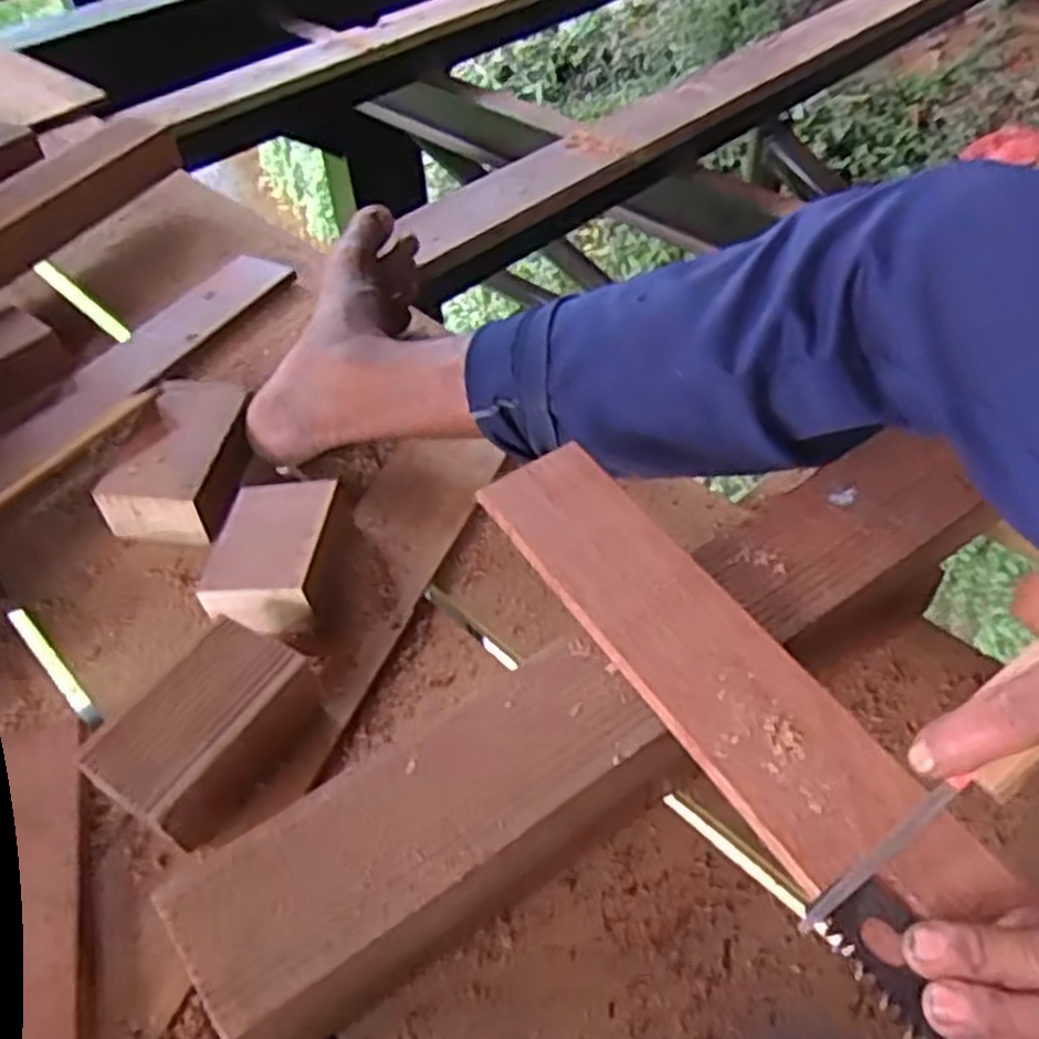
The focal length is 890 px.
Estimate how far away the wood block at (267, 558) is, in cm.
55.3
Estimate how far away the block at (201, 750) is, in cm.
46.6
